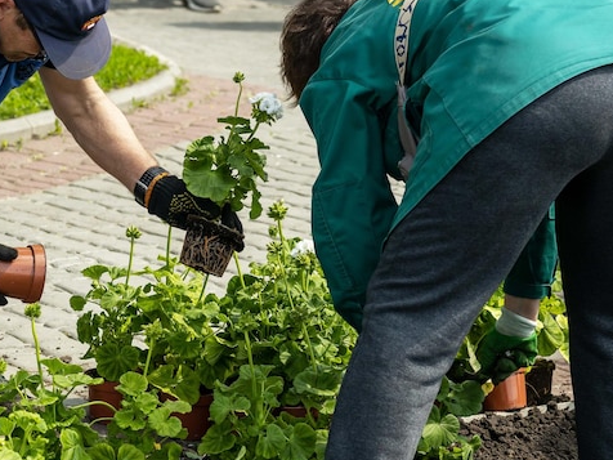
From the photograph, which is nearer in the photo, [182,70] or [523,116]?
[523,116]

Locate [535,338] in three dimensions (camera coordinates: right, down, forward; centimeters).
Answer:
(65, 31, 370)

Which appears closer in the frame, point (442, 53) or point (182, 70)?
point (442, 53)

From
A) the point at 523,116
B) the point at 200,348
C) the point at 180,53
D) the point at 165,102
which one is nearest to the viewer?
the point at 523,116

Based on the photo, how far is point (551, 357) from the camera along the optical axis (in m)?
4.66

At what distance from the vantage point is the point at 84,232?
5.89 meters

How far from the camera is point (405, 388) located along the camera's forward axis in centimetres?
270

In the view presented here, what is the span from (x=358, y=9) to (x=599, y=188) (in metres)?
0.68

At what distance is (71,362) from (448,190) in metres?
2.13

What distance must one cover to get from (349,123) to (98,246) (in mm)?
3060

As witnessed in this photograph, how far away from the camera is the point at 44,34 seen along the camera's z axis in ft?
10.7

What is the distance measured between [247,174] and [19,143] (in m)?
4.08

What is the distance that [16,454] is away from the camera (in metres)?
2.78

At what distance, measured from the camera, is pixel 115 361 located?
141 inches

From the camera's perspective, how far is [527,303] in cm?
360

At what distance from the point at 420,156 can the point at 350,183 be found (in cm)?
19

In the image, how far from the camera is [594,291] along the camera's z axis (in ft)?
10.0

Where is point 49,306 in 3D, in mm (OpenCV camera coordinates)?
(-982, 290, 4959)

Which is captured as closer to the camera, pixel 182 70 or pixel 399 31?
pixel 399 31

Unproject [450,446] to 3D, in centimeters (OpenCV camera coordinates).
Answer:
(39, 58, 352)

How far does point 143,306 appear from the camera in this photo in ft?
11.8

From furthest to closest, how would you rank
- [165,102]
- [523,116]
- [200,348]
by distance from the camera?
[165,102] > [200,348] > [523,116]

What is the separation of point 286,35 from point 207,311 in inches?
32.8
